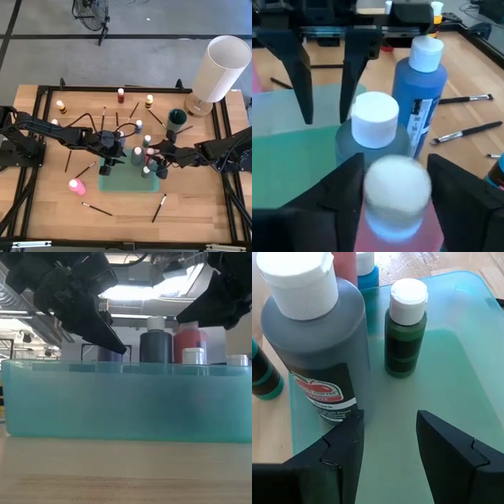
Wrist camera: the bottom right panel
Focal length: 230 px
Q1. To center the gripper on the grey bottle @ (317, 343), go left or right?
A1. left

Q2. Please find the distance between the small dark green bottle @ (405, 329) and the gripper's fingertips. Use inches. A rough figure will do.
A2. 4in

